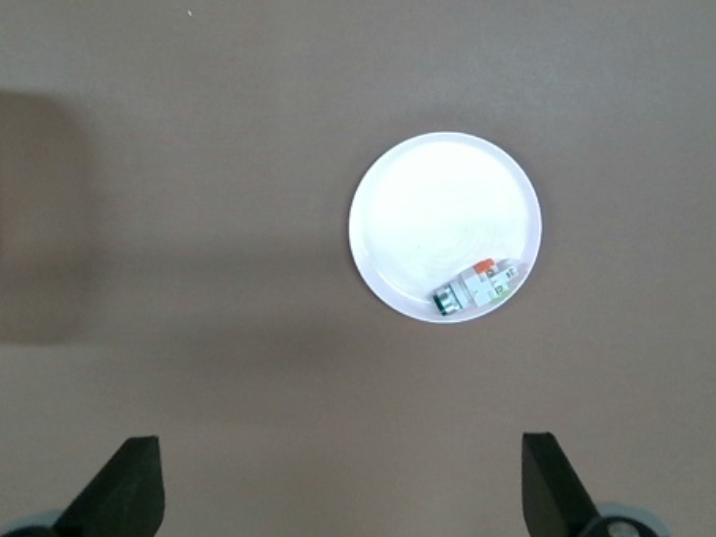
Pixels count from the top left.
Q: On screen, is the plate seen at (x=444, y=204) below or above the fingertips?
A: In the photo, the plate seen at (x=444, y=204) is above the fingertips.
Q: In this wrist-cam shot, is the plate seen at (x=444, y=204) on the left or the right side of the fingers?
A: My answer: right.
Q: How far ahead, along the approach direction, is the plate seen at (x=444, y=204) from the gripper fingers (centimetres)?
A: Close to 43.8 centimetres.
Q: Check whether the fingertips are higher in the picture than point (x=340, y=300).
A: No.
